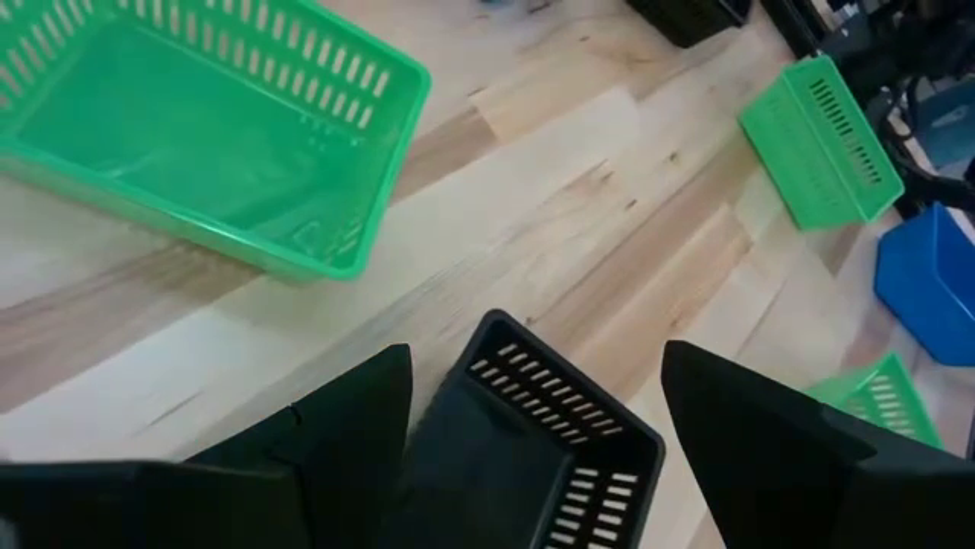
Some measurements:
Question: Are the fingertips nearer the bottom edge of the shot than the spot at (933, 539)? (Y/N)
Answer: N

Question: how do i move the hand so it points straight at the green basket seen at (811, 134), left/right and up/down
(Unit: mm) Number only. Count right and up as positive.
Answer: 268, 28

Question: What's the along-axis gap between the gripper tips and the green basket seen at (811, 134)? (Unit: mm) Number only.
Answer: 351

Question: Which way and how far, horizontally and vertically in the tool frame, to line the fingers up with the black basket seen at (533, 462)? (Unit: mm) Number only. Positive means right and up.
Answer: 11, -124

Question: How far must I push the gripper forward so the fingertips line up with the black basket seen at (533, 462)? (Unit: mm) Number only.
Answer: 115

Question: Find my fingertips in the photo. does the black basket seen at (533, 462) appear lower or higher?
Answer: lower

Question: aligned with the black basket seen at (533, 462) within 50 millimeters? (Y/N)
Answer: N

